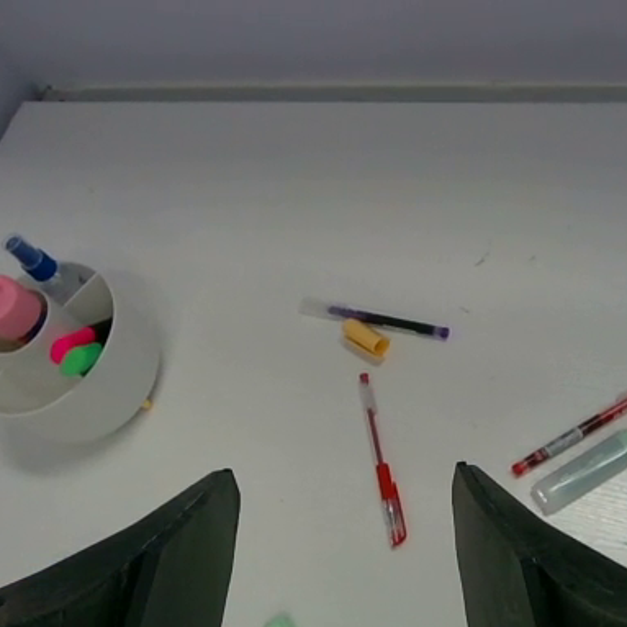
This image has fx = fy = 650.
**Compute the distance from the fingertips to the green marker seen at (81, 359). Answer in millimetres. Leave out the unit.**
401

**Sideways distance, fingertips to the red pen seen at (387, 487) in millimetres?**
right 22

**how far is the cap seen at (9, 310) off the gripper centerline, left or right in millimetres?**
left 260

